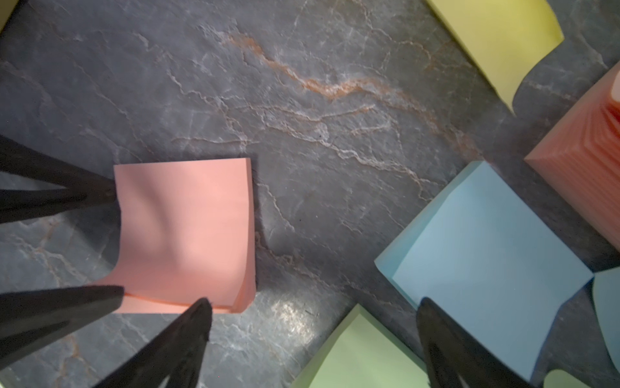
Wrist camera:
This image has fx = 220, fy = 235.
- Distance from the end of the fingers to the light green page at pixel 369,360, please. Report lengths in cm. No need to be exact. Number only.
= 5
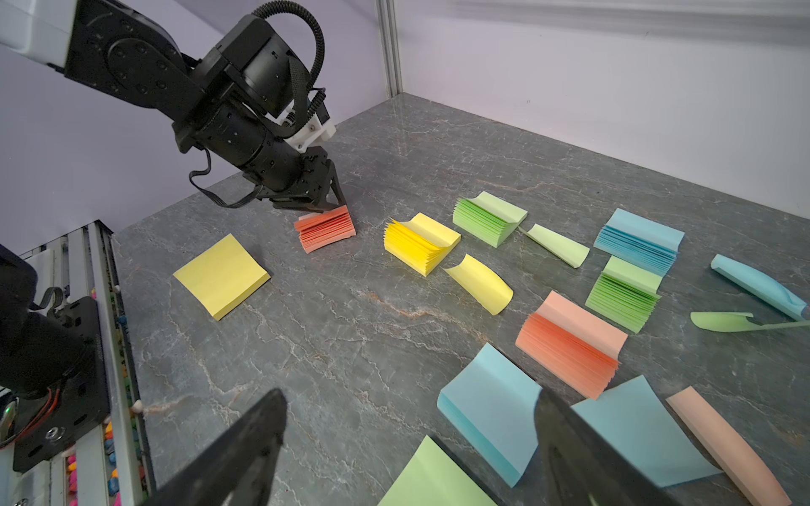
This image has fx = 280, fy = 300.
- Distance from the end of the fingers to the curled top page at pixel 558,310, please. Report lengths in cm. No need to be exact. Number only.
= 27
